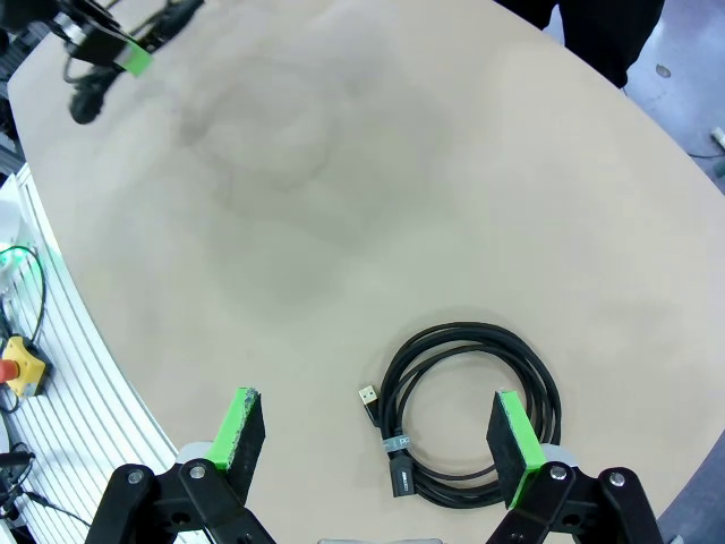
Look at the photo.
(1) Say the depth of the surface at (312, 73).
Solution: ~40.8 centimetres
(2) Work out how much farther the surface at (692, 124) lies from the camera than the surface at (590, 419) does.
Solution: ~90.1 centimetres
(3) What's the depth to the surface at (585, 394)?
Solution: ~31.1 centimetres
(4) How much distance separates the camera from the surface at (475, 346)?
Solution: ~32.4 centimetres
(5) the depth at the surface at (701, 339)?
Solution: ~30.1 centimetres
(6) Measure the surface at (692, 124) to the surface at (590, 419), straight line.
Solution: ~166.7 centimetres
(7) Tell me how far into the scene the surface at (602, 195) sits, measured from the camera.
Solution: ~34.2 centimetres
